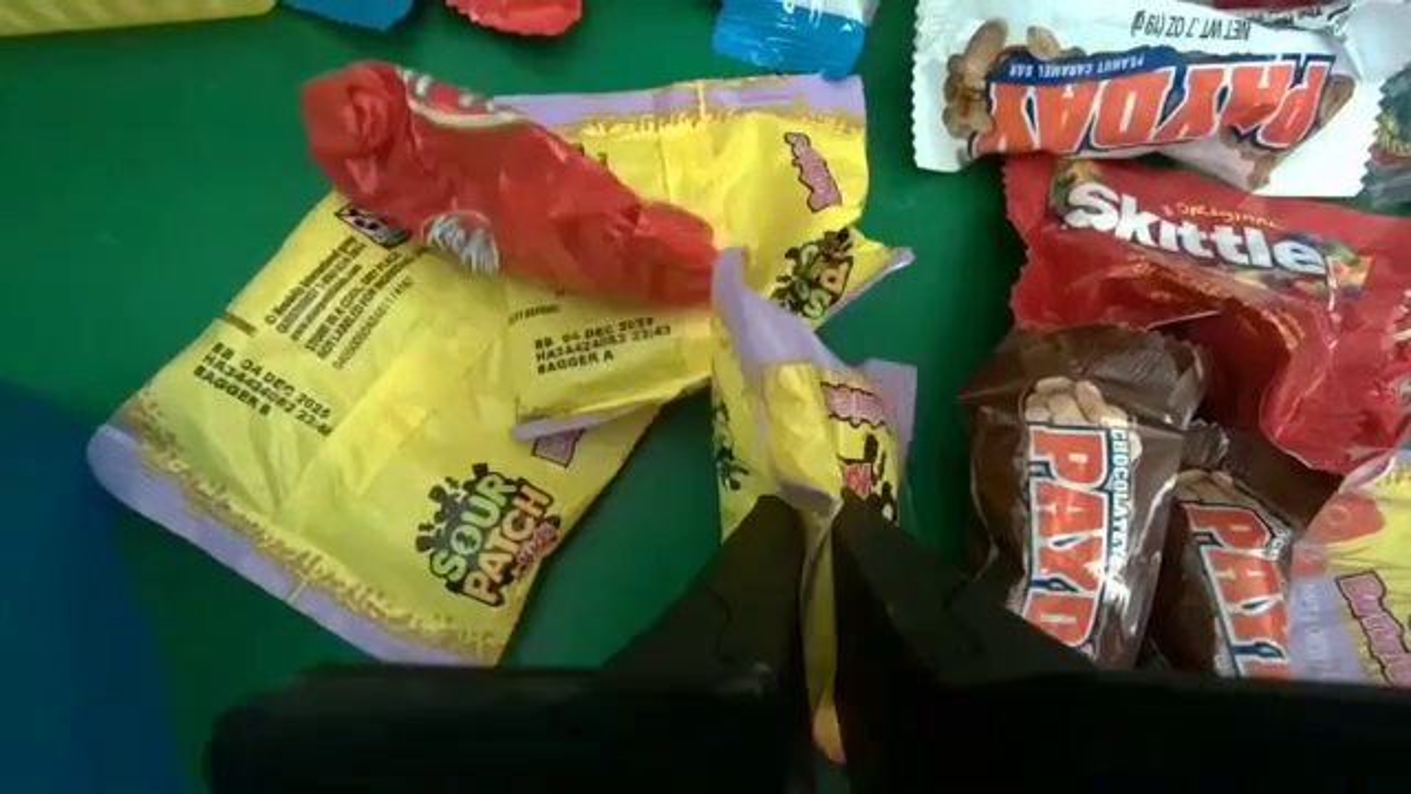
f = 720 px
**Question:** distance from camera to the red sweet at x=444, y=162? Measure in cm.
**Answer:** It's about 12.4 cm away.

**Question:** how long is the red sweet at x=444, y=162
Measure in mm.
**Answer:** It comes to about 84 mm.

